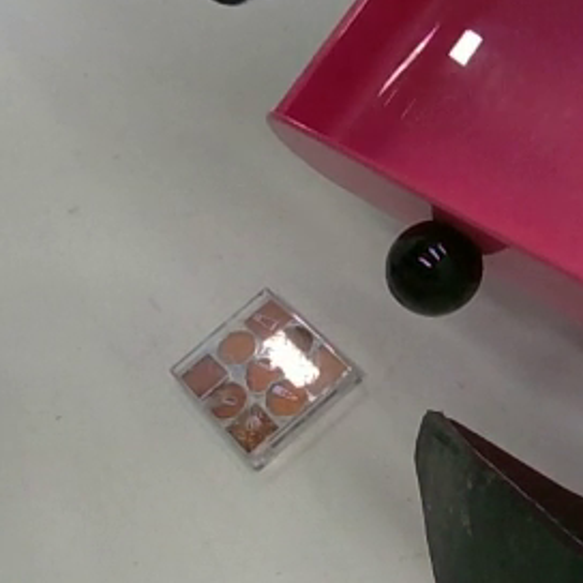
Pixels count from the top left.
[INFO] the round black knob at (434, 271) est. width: 3.0 cm
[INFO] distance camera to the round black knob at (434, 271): 26.1 cm
